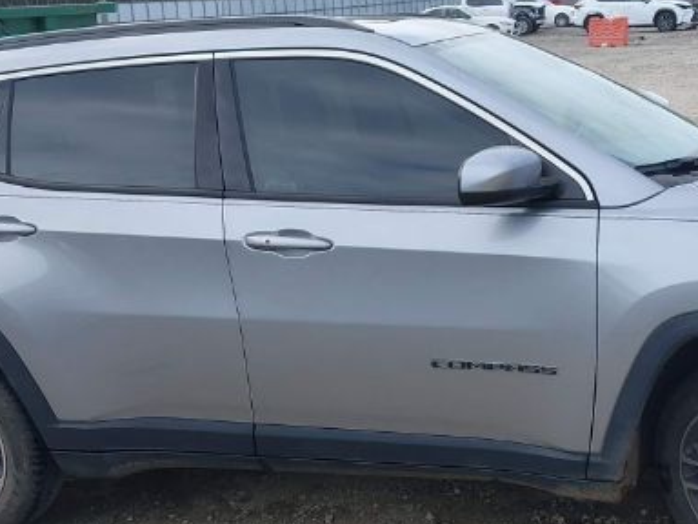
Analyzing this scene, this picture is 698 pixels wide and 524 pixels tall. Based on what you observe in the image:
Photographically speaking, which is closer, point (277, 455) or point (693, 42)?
point (277, 455)

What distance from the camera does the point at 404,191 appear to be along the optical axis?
392 cm

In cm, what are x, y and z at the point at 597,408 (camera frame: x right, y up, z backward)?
(75, -44, -370)

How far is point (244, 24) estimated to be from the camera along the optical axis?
4.36 metres

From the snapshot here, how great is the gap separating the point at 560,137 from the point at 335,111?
0.74m

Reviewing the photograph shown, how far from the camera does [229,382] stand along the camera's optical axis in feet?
13.6

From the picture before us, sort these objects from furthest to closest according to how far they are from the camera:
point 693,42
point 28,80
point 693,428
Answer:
point 693,42, point 28,80, point 693,428

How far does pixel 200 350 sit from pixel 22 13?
6687 millimetres

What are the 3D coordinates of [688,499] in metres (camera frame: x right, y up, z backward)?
(1.06, -0.74, -3.79)

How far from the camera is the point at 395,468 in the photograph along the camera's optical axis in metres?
4.06

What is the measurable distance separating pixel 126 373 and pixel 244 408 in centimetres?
42

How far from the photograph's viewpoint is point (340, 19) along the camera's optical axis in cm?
440

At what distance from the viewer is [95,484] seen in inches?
205

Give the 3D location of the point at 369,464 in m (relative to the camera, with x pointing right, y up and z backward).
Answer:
(0.07, -0.67, -4.08)

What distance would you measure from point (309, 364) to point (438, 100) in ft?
3.07

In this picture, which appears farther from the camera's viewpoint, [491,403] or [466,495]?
[466,495]

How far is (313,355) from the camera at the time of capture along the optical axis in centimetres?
400

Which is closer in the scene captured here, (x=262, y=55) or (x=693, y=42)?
(x=262, y=55)

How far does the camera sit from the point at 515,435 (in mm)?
3849

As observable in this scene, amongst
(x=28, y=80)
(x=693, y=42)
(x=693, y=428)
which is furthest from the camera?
(x=693, y=42)

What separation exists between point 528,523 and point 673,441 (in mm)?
817

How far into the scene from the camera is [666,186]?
373 cm

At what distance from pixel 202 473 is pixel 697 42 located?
104 ft
